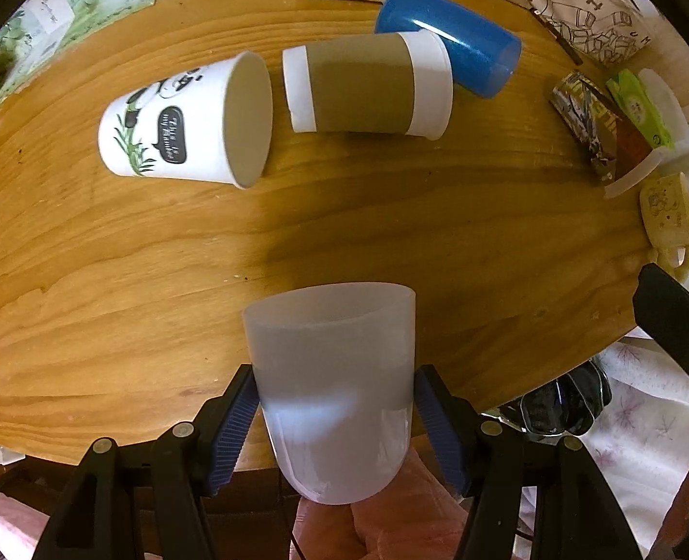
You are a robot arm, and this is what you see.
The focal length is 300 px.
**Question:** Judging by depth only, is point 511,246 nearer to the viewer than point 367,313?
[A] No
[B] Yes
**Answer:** [A]

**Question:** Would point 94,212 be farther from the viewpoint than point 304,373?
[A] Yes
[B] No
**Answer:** [A]

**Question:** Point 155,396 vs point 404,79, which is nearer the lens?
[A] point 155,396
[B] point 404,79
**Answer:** [B]

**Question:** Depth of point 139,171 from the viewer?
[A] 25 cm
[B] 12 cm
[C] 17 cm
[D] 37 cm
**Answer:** [B]

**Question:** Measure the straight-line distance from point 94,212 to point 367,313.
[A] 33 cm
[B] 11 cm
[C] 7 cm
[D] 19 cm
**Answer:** [D]

